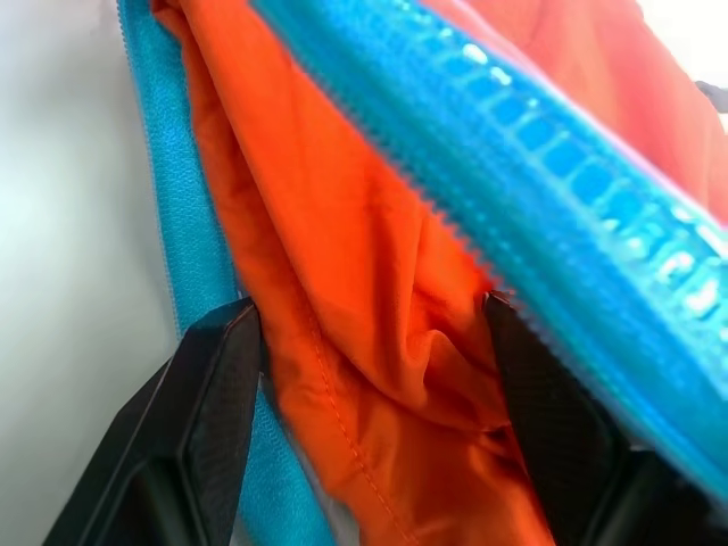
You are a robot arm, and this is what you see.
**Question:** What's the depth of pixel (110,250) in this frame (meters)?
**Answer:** Roughly 0.094 m

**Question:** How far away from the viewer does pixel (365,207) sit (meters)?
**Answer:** Roughly 0.090 m

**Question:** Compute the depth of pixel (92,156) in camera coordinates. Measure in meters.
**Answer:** Roughly 0.103 m

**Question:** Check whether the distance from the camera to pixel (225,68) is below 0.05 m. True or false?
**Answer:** False

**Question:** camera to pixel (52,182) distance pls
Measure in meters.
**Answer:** Roughly 0.097 m

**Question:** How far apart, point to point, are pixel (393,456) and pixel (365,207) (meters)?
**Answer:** Roughly 0.050 m

